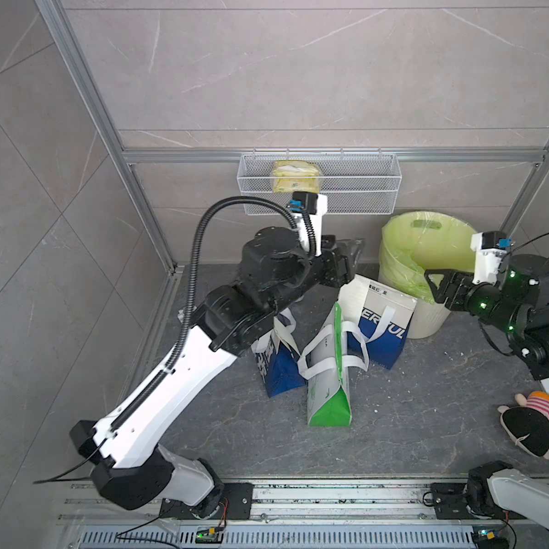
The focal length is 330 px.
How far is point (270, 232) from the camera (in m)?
0.423
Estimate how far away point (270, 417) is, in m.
0.877
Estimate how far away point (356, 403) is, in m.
0.902
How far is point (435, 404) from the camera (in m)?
0.899
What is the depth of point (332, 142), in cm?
92.1
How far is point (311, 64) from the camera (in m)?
0.769
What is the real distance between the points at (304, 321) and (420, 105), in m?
0.681
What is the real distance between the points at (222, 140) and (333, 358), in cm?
66.8
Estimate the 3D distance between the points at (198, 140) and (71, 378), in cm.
68.0
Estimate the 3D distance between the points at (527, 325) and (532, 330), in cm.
1.7
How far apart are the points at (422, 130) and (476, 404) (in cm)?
75.1
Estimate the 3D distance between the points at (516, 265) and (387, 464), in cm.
57.2
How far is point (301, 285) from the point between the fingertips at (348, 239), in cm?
15.5
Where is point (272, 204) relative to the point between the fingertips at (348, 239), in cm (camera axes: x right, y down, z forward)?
-11.8, -2.8, -12.6
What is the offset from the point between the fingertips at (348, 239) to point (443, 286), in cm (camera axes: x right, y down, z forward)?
16.8, 8.3, 0.3
